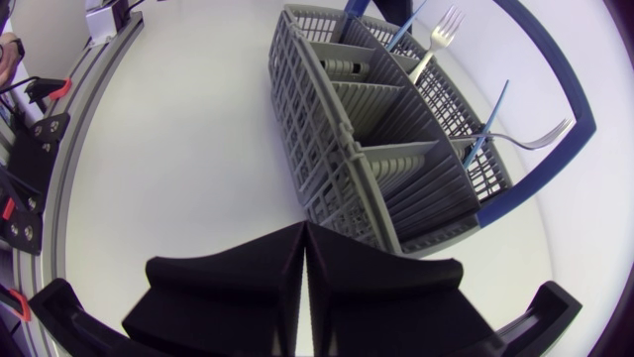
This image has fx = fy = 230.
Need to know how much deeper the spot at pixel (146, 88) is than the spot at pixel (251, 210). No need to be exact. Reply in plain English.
The additional distance from the camera to the spot at pixel (146, 88), beyond the spot at pixel (251, 210), is 34 mm.
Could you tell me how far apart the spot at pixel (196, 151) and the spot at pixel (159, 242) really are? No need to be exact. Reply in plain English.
The direct distance between the spot at pixel (196, 151) and the spot at pixel (159, 242) works out to 97 mm.
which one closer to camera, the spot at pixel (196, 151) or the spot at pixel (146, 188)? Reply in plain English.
From the camera's viewpoint, the closer of the spot at pixel (196, 151) and the spot at pixel (146, 188) is the spot at pixel (146, 188).
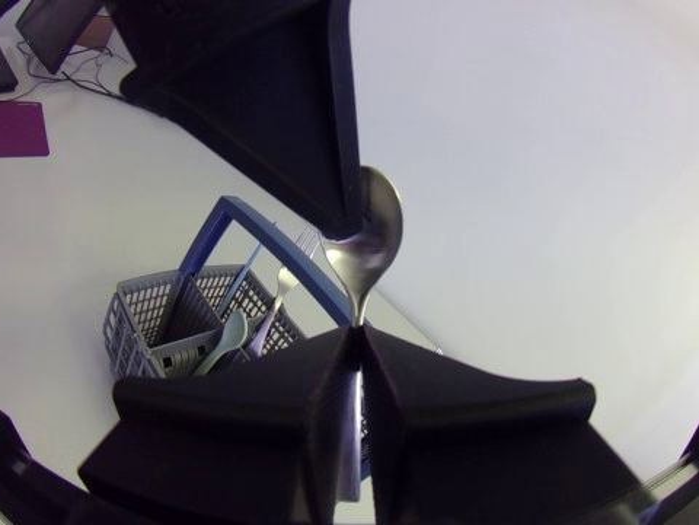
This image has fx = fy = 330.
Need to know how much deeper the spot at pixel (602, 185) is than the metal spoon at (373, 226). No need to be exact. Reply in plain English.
The additional distance from the camera to the spot at pixel (602, 185), beyond the metal spoon at (373, 226), is 409 mm.
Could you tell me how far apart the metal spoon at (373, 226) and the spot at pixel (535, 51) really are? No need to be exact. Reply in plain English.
The direct distance between the metal spoon at (373, 226) and the spot at pixel (535, 51) works out to 705 mm.
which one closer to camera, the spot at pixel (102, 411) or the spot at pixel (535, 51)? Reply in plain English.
From the camera's viewpoint, the closer of the spot at pixel (102, 411) and the spot at pixel (535, 51) is the spot at pixel (102, 411).
